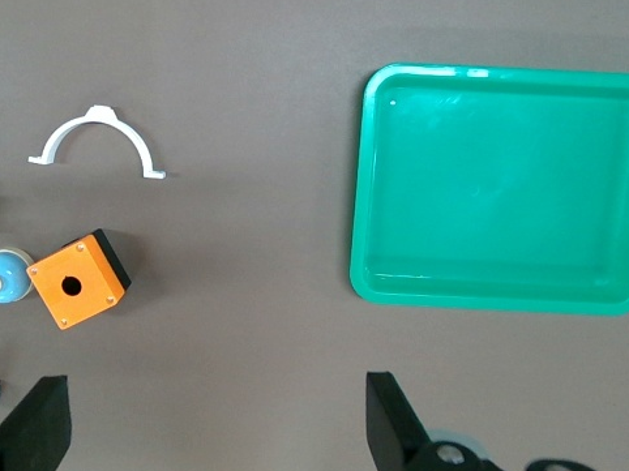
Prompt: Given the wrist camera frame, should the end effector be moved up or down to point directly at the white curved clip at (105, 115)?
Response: Up

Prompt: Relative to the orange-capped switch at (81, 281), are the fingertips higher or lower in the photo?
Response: Lower

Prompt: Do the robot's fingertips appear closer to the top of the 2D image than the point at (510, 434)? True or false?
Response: True

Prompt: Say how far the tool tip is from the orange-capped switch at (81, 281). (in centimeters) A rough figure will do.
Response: 41 cm

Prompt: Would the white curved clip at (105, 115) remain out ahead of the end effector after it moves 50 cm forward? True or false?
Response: False

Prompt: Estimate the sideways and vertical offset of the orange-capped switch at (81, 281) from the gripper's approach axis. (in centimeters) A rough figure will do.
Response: Left 16 cm / down 7 cm

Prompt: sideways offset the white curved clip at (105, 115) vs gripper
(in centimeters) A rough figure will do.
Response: Left 15 cm

